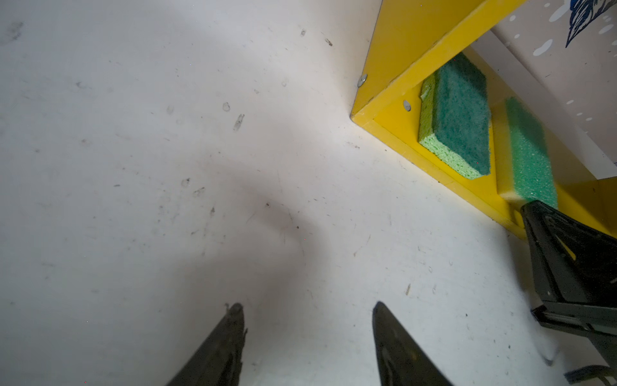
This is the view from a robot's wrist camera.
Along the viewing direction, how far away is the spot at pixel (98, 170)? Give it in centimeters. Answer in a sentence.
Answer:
In this image, the depth of the spot at pixel (98, 170) is roughly 10 centimeters.
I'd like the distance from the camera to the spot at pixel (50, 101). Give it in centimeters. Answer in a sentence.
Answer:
From where the picture was taken, the spot at pixel (50, 101) is about 9 centimeters away.
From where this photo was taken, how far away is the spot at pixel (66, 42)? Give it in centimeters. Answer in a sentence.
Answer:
Looking through the camera, the spot at pixel (66, 42) is about 10 centimeters away.
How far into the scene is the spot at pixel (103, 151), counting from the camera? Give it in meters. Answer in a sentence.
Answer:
In camera coordinates, the spot at pixel (103, 151) has a depth of 0.10 meters.
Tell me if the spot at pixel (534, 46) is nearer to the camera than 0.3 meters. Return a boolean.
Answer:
False
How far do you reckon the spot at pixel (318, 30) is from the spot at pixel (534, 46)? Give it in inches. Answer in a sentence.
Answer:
Measured in 3D, the distance from the spot at pixel (318, 30) to the spot at pixel (534, 46) is 19 inches.
